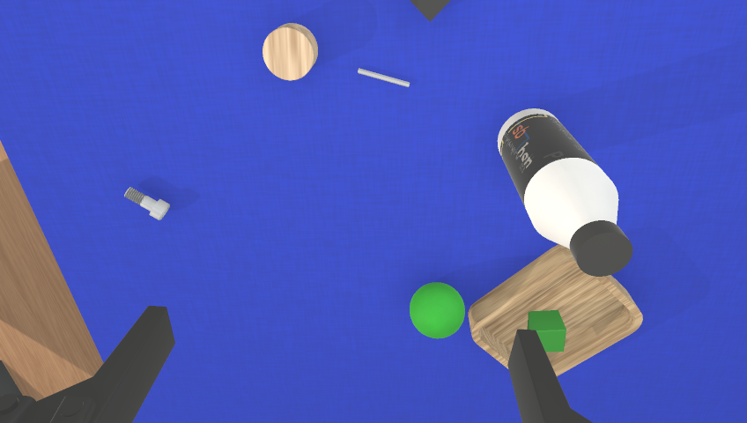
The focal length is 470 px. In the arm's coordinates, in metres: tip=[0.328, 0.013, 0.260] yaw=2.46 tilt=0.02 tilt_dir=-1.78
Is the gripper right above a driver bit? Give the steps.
Driver bit: pixel (383, 77)
Where the gripper would land: (380, 80)
Offset right in the picture ≈ 0.002 m
Offset up in the picture ≈ 0.004 m
Picture right, in the arm's axes = (cos(yaw), sin(yaw)) = (cos(2.46), sin(2.46)) = (-0.777, 0.630)
Picture up, in the arm's axes = (-sin(yaw), cos(yaw)) = (-0.630, -0.777)
Move = offset right × picture right + offset up × picture up = 0.002 × (-0.777, 0.630) + 0.004 × (-0.630, -0.777) = (-0.004, -0.002) m
Target = tip + move = (0.328, 0.013) + (-0.004, -0.002) = (0.324, 0.011) m
Distance to move = √((-0.004)² + (-0.002)²) = 0.004 m
Lined up (within 0.02 m)? 0.004 < 0.02, so yes
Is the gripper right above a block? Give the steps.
Block: pixel (548, 329)
Where the gripper would land: (380, 80)
Offset right in the picture ≈ 0.186 m
Offset up in the picture ≈ -0.235 m
Picture right, in the arm's axes = (cos(yaw), sin(yaw)) = (cos(2.46), sin(2.46)) = (-0.777, 0.630)
Picture up, in the arm's axes = (-sin(yaw), cos(yaw)) = (-0.630, -0.777)
Move = offset right × picture right + offset up × picture up = 0.186 × (-0.777, 0.630) + (-0.235) × (-0.630, -0.777) = (0.004, 0.300) m
Target = tip + move = (0.328, 0.013) + (0.004, 0.300) = (0.332, 0.313) m
Distance to move = √(0.004² + 0.300²) = 0.300 m
Lined up (within 0.02 m)? 0.300 ≥ 0.02, so no
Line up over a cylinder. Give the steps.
Cylinder: pixel (290, 51)
Where the gripper would land: (380, 80)
Offset right in the picture ≈ -0.072 m
Offset up in the picture ≈ 0.025 m
Picture right, in the arm's axes = (cos(yaw), sin(yaw)) = (cos(2.46), sin(2.46)) = (-0.777, 0.630)
Picture up, in the arm's axes = (-sin(yaw), cos(yaw)) = (-0.630, -0.777)
Move = offset right × picture right + offset up × picture up = -0.072 × (-0.777, 0.630) + 0.025 × (-0.630, -0.777) = (0.040, -0.065) m
Target = tip + move = (0.328, 0.013) + (0.040, -0.065) = (0.368, -0.052) m
Distance to move = √(0.040² + (-0.065)²) = 0.076 m
Lined up to begin with (within 0.02 m)? 0.076 ≥ 0.02, so no
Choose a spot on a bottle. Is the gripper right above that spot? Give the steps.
Bottle: pixel (565, 191)
Where the gripper would land: (380, 80)
Offset right in the picture ≈ 0.120 m
Offset up in the picture ≈ -0.026 m
Picture right, in the arm's axes = (cos(yaw), sin(yaw)) = (cos(2.46), sin(2.46)) = (-0.777, 0.630)
Picture up, in the arm's axes = (-sin(yaw), cos(yaw)) = (-0.630, -0.777)
Move = offset right × picture right + offset up × picture up = 0.120 × (-0.777, 0.630) + (-0.026) × (-0.630, -0.777) = (-0.077, 0.096) m
Target = tip + move = (0.328, 0.013) + (-0.077, 0.096) = (0.251, 0.109) m
Distance to move = √((-0.077)² + 0.096²) = 0.123 m
Lined up (within 0.02 m)? 0.123 ≥ 0.02, so no
